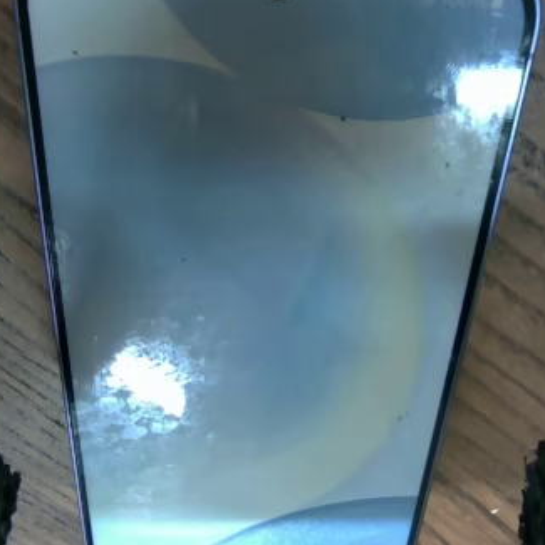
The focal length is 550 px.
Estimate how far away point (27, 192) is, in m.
0.100
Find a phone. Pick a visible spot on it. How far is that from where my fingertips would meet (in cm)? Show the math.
Where the fingertips would meet: at (267, 477), depth ≈ 9.5 cm
Phone: at (274, 121), depth ≈ 9.5 cm
Forward = object depth - fingertip depth = 9.5 - 9.5 = 0.0 cm
Right of the fingertips ≈ 0.1 cm
Down from the fingertips ≈ -6.2 cm
Distance = √(forward² + right² + down²) = √(0.0² + 0.1² + (-6.2)²) = 6.2 cm
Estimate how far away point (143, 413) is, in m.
0.119
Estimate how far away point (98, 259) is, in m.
0.104
